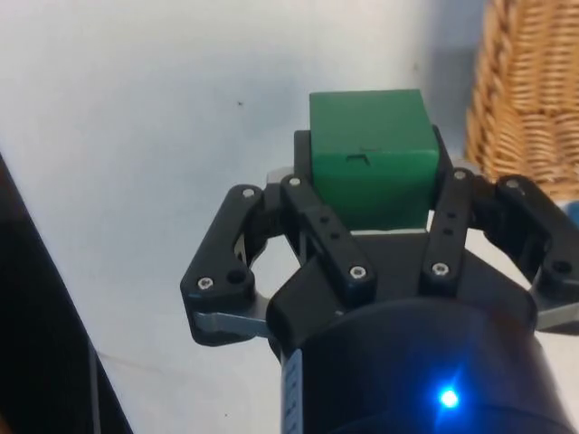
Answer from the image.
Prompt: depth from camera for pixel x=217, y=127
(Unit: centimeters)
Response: 37.8 centimeters

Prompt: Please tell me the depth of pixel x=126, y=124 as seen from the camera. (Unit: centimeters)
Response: 37.9 centimeters

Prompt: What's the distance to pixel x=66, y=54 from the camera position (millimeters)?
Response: 347 millimeters

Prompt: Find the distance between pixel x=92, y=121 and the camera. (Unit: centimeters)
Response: 37.9 centimeters

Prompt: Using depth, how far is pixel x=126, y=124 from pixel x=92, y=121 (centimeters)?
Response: 2.3 centimeters

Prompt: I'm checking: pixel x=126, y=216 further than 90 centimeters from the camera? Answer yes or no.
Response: no

